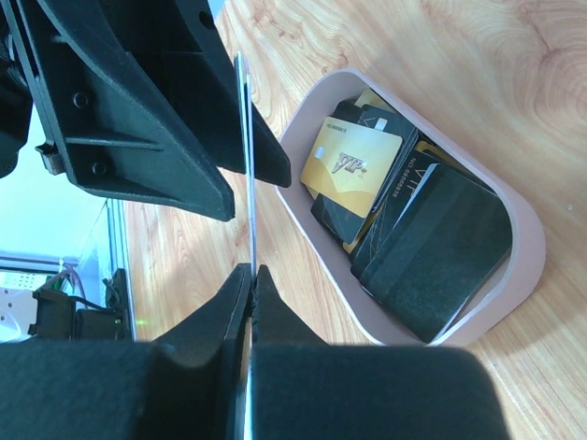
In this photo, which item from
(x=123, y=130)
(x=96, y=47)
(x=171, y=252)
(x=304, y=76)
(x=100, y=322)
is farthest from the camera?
(x=100, y=322)

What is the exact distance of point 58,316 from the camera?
527 mm

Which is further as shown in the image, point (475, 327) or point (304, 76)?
point (304, 76)

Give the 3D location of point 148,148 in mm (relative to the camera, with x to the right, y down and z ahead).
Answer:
(-56, -28, 152)

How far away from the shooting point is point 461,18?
259 mm

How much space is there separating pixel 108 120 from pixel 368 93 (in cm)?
18.3

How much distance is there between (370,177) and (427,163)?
39mm

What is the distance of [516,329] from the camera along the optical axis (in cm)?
20.5

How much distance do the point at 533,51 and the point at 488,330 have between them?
0.150 meters

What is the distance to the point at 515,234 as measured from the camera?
17.1cm

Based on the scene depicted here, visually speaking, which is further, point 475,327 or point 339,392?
point 475,327

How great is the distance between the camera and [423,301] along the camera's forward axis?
22.6cm

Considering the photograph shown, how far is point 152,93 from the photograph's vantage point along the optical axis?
14.1 centimetres

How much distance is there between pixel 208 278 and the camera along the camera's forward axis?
1.448ft

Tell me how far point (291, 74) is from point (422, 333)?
27.2 centimetres

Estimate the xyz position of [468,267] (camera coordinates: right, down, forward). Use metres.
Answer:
(0.089, 0.024, 0.211)

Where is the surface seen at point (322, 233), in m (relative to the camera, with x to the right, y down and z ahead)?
(0.019, 0.009, 0.281)

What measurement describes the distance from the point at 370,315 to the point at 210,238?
263 mm

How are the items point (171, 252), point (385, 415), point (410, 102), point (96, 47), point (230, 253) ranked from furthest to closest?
point (171, 252), point (230, 253), point (410, 102), point (96, 47), point (385, 415)

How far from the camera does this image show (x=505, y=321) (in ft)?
0.688

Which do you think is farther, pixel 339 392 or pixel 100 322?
pixel 100 322

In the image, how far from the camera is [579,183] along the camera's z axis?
196 millimetres

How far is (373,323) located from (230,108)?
0.460 feet
